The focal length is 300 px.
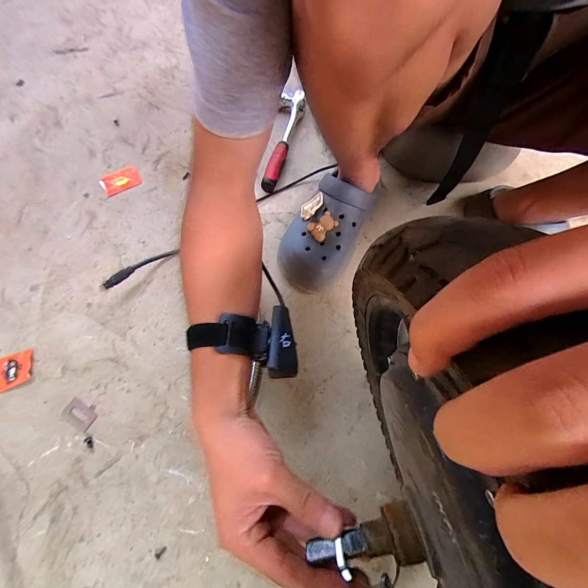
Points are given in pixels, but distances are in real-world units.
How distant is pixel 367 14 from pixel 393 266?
127 mm

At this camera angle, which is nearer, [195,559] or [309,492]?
[309,492]

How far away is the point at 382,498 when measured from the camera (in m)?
0.367

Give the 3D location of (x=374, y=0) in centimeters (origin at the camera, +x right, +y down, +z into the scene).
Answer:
(3.9, -14.1, 14.6)

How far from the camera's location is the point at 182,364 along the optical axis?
0.435 meters

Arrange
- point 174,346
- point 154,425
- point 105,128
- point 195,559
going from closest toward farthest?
point 195,559, point 154,425, point 174,346, point 105,128

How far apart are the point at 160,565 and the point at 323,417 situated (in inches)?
9.90

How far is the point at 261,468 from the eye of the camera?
21.4 cm

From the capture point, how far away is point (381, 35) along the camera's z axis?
15.7cm

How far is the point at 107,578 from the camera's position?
0.340m

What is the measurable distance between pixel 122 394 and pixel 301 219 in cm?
36.6

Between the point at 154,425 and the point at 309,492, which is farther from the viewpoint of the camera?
the point at 154,425

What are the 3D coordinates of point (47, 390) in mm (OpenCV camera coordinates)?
(-349, 137, 421)

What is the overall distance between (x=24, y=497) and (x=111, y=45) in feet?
3.232

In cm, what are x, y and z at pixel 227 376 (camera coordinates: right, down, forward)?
(-5.7, 7.1, 25.7)

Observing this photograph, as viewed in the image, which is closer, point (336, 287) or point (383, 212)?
point (336, 287)

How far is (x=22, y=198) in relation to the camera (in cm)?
57.7

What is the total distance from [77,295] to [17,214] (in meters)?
0.239

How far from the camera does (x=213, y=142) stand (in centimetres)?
25.6

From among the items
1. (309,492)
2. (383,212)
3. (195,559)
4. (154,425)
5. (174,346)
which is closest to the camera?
(309,492)

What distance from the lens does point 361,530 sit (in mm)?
203

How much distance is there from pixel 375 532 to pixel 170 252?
18.55 inches

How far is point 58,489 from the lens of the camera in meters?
0.375
